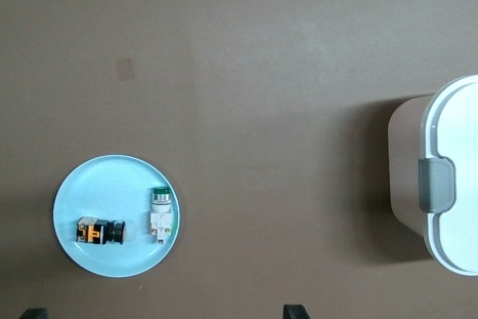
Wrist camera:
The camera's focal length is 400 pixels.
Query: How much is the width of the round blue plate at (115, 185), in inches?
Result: 7.4 inches
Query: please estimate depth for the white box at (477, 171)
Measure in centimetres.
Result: 45.5 centimetres
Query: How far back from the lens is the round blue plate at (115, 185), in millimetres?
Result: 589 millimetres
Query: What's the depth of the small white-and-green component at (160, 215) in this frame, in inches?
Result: 22.4 inches
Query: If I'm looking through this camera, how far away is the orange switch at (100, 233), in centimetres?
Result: 57.0 centimetres
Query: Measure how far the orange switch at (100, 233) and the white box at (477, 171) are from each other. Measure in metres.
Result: 0.485 metres
